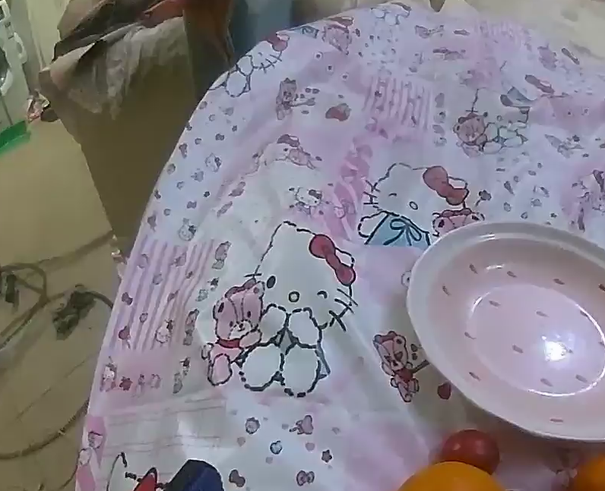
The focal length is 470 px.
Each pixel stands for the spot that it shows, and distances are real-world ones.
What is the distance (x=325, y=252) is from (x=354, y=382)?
0.105 metres

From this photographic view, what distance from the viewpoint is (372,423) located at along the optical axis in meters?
0.242

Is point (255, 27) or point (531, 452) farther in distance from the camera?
point (255, 27)

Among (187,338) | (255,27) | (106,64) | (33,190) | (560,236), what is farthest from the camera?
(33,190)

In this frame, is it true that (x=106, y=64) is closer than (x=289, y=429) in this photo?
No

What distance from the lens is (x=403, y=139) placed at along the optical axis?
1.643 feet

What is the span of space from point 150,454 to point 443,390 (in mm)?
184

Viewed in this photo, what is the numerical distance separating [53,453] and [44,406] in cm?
12.6

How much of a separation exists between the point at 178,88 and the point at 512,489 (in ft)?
2.447

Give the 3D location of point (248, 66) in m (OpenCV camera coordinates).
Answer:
(-0.068, -0.201, 0.500)

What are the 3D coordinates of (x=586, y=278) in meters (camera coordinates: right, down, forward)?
(0.223, 0.020, 0.322)

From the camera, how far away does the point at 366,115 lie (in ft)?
1.692

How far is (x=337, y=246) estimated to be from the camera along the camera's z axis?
0.353 meters

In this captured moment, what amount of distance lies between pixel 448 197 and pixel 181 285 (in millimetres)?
245

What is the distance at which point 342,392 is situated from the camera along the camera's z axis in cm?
25.6

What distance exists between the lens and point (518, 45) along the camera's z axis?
694mm

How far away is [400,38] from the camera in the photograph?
2.246 ft

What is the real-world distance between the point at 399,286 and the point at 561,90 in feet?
1.626

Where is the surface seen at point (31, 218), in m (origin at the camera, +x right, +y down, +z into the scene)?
(-0.987, -0.140, 1.491)

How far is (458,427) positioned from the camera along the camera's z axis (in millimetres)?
241

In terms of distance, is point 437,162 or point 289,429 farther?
point 437,162

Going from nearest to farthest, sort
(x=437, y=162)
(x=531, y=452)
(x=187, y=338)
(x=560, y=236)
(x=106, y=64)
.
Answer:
(x=531, y=452)
(x=187, y=338)
(x=560, y=236)
(x=437, y=162)
(x=106, y=64)

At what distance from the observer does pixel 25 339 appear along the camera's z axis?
1033 millimetres
